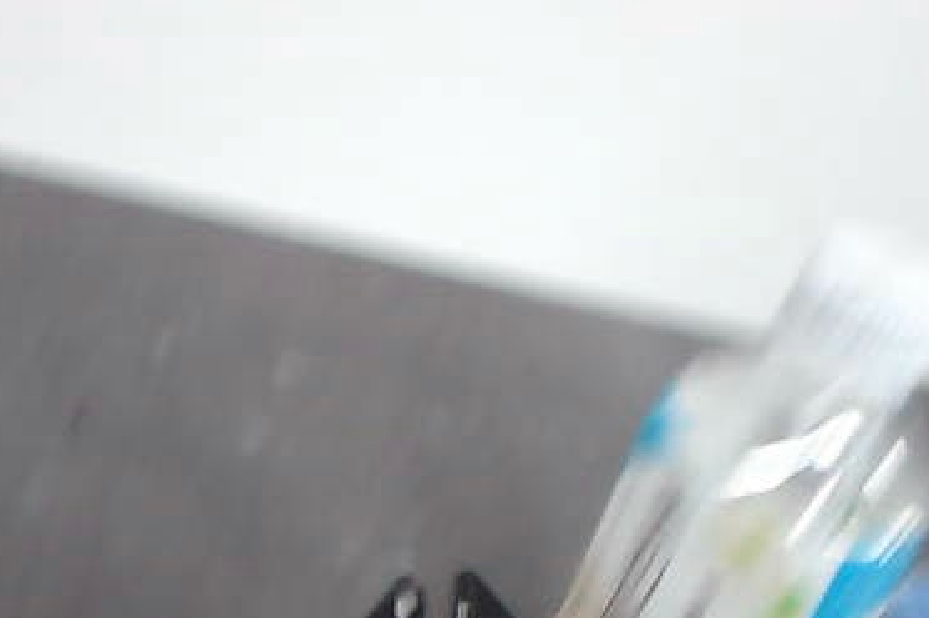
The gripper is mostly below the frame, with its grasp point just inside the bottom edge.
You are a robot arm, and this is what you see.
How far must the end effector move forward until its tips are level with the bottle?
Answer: 9.1 cm
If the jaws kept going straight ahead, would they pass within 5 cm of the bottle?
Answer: No
